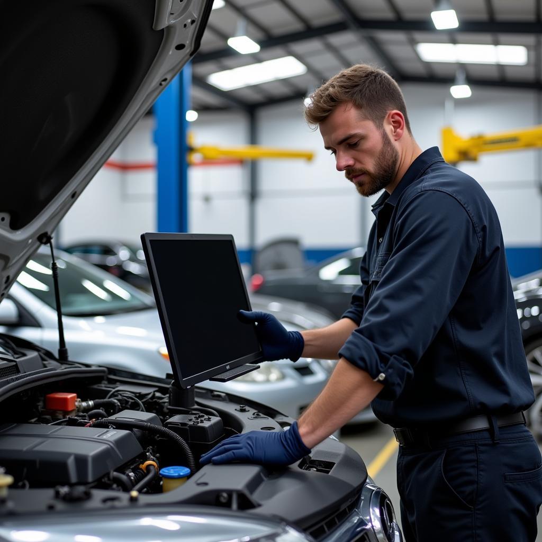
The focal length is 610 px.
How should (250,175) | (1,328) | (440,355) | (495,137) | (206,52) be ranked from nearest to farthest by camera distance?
1. (440,355)
2. (1,328)
3. (495,137)
4. (206,52)
5. (250,175)

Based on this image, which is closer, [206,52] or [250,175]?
[206,52]

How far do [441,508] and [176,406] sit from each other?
78 centimetres

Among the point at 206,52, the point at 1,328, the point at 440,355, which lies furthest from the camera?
the point at 206,52

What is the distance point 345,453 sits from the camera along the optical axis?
5.52 ft

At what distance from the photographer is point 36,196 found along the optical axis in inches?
73.7

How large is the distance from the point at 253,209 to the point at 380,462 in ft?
45.3

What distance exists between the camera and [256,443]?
144 centimetres

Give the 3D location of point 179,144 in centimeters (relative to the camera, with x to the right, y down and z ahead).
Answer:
(-91, -126, 608)

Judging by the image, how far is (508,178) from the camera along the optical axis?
14.3 meters

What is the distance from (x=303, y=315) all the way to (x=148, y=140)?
15352 millimetres

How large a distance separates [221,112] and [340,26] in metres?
6.48

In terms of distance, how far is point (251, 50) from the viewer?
11.1m

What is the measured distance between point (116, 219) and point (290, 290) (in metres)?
13.5

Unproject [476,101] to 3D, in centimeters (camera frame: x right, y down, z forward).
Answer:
(488, -401, 1448)

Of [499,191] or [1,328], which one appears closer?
[1,328]

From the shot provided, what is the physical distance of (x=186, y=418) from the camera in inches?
65.9

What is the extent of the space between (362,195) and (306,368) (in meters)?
2.14

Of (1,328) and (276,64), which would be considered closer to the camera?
(1,328)

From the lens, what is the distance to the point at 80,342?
3.38 meters

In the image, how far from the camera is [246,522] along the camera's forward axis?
3.76 ft

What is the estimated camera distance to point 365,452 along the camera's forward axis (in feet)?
13.0

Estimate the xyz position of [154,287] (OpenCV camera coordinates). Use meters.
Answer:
(-0.29, 0.04, 1.49)
